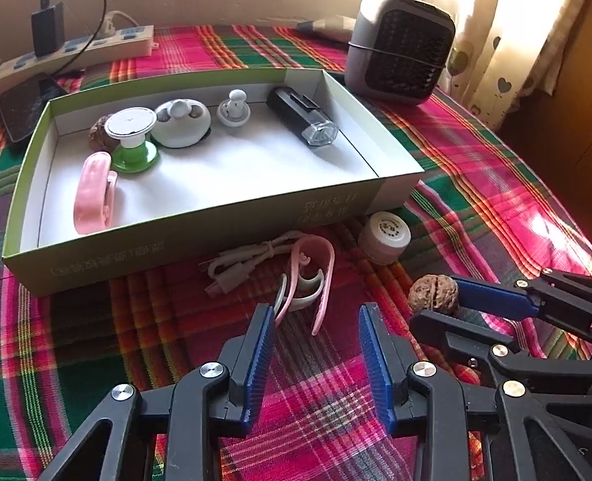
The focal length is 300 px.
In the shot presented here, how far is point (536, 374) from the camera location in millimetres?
80

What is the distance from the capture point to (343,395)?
0.405 ft

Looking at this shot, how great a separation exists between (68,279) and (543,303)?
0.24 meters

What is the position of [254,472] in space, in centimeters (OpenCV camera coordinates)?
(-1.8, 9.4, 9.5)

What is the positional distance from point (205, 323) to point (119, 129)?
123 mm

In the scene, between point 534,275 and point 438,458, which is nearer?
point 438,458

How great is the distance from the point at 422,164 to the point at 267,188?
5.96 inches

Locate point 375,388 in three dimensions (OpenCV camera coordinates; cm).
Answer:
(2.4, 4.6, 8.3)

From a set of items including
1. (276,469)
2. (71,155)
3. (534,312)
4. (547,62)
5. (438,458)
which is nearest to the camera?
(438,458)

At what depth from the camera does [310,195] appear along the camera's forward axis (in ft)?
0.49

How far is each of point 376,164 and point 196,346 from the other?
17.7 centimetres

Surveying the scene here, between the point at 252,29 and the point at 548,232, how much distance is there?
525 millimetres

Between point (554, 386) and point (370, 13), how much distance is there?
32.6 cm

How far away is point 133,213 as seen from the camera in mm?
156

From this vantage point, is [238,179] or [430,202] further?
[430,202]

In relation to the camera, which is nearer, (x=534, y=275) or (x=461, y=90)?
(x=534, y=275)

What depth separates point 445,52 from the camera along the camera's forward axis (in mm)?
267

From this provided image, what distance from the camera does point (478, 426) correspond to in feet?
0.20

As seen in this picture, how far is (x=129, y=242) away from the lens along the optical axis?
118 mm

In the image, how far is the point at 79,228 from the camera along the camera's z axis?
125 millimetres

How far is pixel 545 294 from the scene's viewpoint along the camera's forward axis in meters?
0.12

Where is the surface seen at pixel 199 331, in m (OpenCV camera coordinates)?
(-0.044, 0.041, 0.129)

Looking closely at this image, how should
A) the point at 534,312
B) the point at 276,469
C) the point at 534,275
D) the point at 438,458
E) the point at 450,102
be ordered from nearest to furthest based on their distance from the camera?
the point at 438,458 < the point at 276,469 < the point at 534,312 < the point at 534,275 < the point at 450,102
